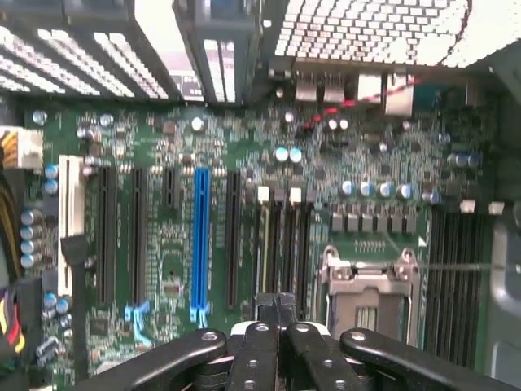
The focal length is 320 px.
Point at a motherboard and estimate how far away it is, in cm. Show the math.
Location: (205, 208)
Edge pixels: (25, 246), (430, 238)
Size in pixels = sqrt((430 - 25)^2 + (246 - 238)^2) = 405 px
True size ≈ 26.7 cm
Depth = focal length * true size / size in pixels = 320 * 26.7 / 405 = 21.1 cm
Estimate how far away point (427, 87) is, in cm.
20.3
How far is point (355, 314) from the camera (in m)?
0.219
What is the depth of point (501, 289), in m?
0.223
